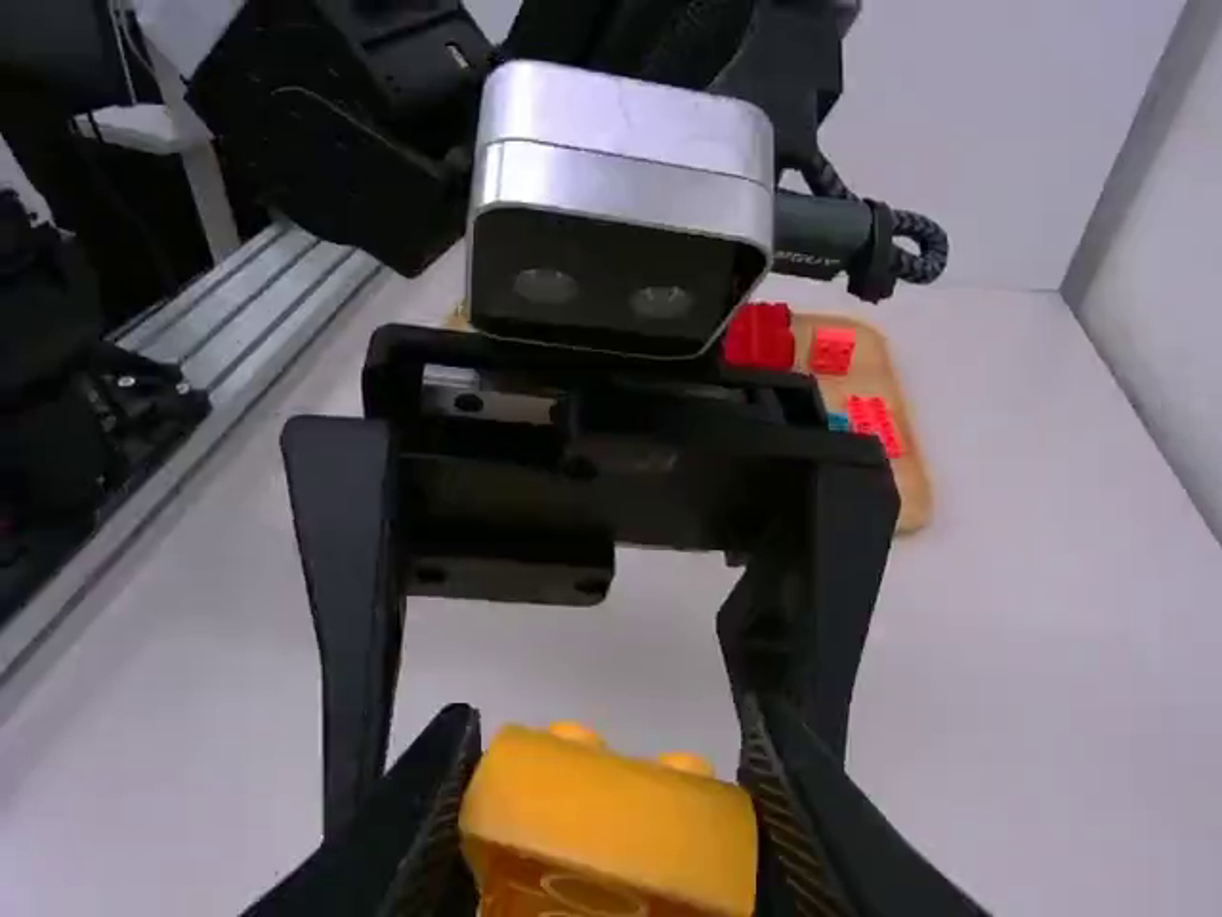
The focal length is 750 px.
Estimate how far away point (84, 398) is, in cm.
39.4
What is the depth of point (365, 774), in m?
0.117
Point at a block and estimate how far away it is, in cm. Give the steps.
Pixel: (608, 820)
Endpoints: (459, 819), (755, 819)
Apparent size = 755 - 459 = 296 px
Real size: about 3.1 cm
Distance = focal length * real size / apparent size = 750 * 3.1 / 296 = 7.9 cm
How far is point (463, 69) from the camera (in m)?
0.212
